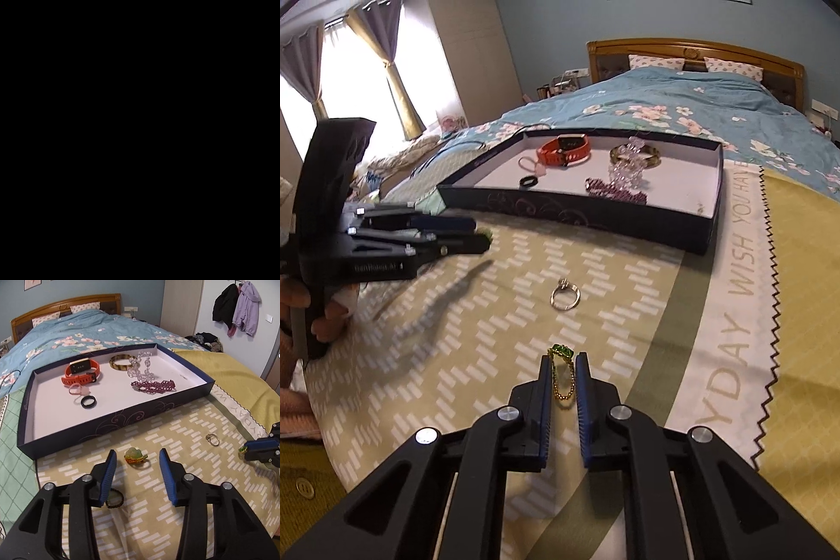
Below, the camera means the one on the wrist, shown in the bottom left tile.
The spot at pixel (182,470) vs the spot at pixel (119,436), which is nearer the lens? the spot at pixel (182,470)
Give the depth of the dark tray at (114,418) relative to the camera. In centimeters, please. 13.7cm
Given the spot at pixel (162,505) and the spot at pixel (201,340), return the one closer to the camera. the spot at pixel (162,505)
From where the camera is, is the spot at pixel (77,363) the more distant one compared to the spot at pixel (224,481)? yes
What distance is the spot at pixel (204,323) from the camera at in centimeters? 136.3cm
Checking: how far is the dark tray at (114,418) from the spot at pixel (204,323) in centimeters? 207.5cm
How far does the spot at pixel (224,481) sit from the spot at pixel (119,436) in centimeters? 13.8cm
